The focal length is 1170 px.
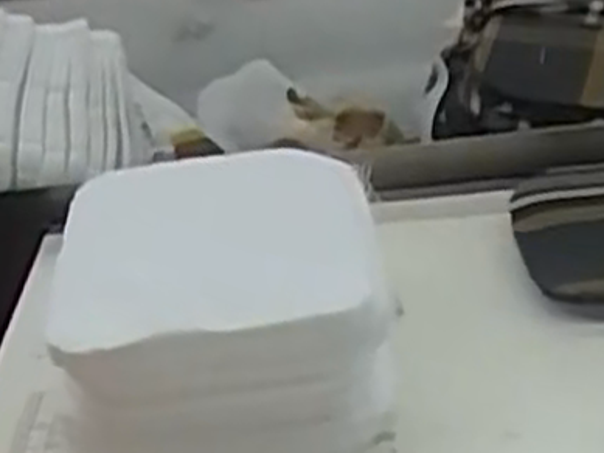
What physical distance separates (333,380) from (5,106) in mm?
323

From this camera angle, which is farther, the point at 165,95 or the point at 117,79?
the point at 165,95

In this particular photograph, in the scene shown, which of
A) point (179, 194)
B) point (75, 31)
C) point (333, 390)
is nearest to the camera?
point (333, 390)

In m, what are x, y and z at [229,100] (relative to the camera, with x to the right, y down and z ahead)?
(-0.051, -0.088, 0.828)

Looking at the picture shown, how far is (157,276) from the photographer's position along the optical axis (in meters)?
0.546

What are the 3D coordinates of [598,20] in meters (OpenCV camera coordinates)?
(0.175, -0.121, 0.707)

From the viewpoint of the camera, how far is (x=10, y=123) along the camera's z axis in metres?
0.661

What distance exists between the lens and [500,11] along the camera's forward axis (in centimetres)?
72.0

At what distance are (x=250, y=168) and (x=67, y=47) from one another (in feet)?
0.702

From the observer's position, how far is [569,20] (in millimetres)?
708

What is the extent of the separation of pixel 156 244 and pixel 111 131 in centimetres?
14.5

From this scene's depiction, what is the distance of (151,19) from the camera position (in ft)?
3.126

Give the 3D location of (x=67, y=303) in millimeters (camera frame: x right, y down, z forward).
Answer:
(-113, 37, 561)

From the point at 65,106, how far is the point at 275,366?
28.6 centimetres

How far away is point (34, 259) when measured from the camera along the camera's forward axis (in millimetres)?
649

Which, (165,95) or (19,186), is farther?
(165,95)

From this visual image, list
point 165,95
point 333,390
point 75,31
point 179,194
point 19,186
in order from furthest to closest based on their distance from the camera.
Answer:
point 165,95
point 75,31
point 19,186
point 179,194
point 333,390

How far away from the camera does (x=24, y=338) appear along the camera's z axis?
0.653 m

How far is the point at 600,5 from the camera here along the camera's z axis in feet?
2.342

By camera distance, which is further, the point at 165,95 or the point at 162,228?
the point at 165,95

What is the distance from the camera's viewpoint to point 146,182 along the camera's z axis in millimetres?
536

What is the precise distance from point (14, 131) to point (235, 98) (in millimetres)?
207

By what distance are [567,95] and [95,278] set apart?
277 millimetres
